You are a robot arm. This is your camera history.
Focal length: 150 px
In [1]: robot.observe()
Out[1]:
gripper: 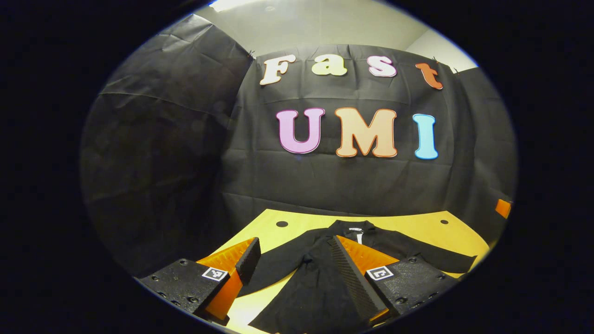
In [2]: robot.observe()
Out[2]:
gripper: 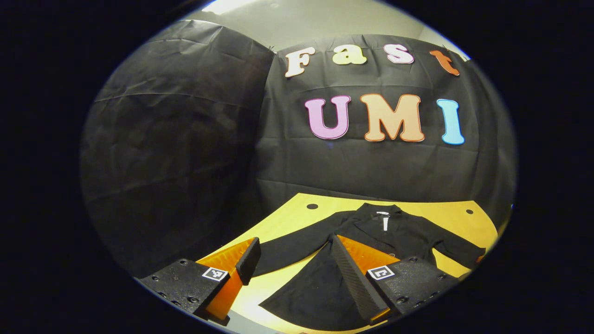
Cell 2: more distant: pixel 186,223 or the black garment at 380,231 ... pixel 186,223
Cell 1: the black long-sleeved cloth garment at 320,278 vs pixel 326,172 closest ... the black long-sleeved cloth garment at 320,278
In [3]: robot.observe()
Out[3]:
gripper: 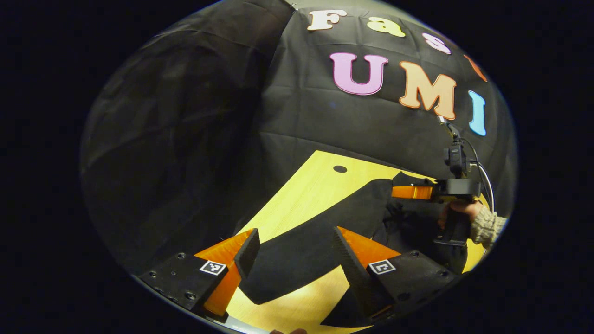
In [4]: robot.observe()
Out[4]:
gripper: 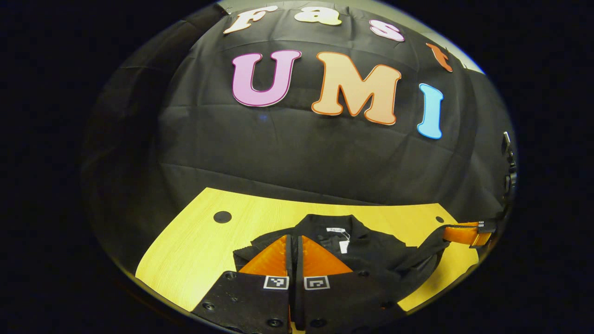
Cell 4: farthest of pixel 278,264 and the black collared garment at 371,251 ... the black collared garment at 371,251
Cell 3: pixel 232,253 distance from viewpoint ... 8.5 cm
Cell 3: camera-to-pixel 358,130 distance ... 69.5 cm
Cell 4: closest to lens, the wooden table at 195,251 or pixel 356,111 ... the wooden table at 195,251
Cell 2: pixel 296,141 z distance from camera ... 95.9 cm
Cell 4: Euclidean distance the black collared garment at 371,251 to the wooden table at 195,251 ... 39.1 cm
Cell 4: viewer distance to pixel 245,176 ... 60.5 cm
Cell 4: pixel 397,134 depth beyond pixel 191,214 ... 15.3 cm
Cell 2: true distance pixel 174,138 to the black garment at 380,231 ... 84.9 cm
